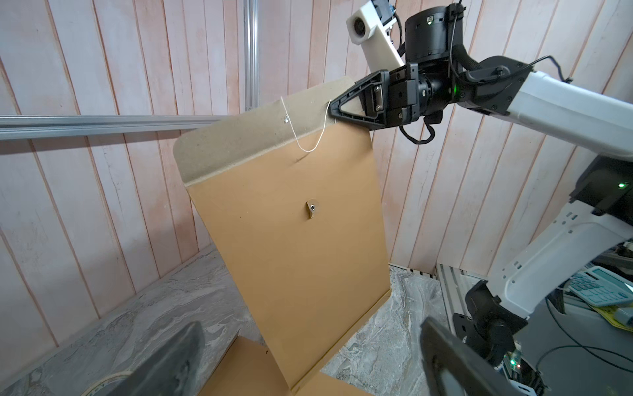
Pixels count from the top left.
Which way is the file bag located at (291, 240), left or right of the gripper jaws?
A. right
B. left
B.
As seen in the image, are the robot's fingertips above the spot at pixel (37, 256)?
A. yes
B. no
B.
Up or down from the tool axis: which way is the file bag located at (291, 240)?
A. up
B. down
B.
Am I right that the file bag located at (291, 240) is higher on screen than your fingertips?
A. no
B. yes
B.
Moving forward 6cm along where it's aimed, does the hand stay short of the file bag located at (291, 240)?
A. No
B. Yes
B.
